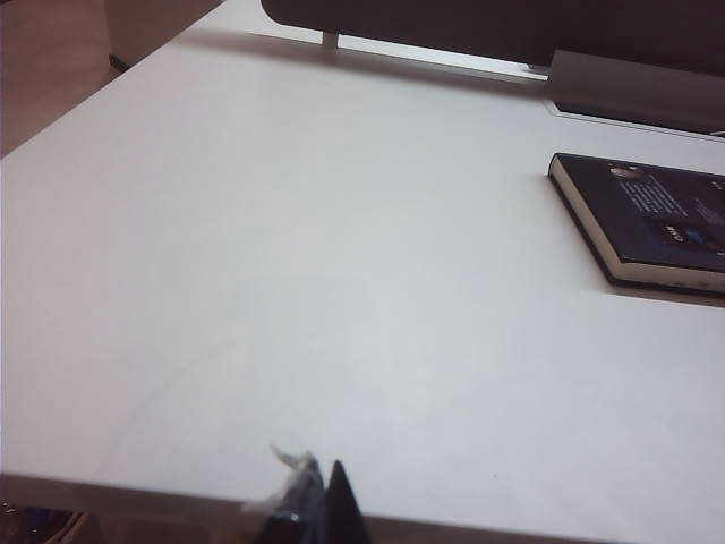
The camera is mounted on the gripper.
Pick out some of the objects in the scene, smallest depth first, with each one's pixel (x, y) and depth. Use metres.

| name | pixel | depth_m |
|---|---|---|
| black book | [644, 223] | 0.404 |
| black monitor | [689, 35] | 0.718 |

